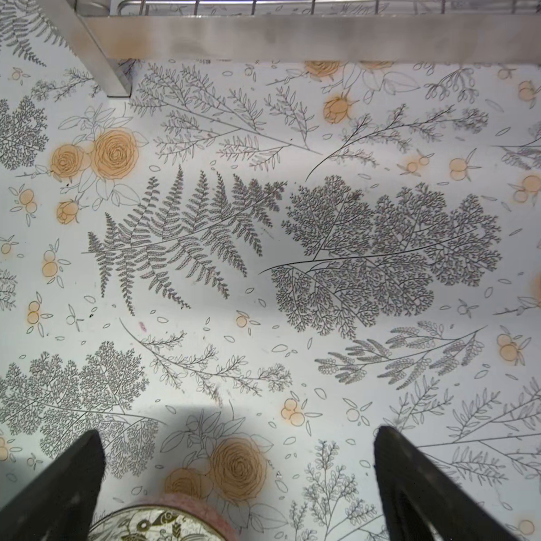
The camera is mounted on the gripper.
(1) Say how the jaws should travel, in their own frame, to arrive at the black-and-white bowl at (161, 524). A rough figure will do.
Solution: 5 cm left; 14 cm down; 5 cm forward.
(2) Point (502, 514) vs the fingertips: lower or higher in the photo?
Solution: Lower.
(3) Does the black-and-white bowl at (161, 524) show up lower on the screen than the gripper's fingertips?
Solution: Yes.
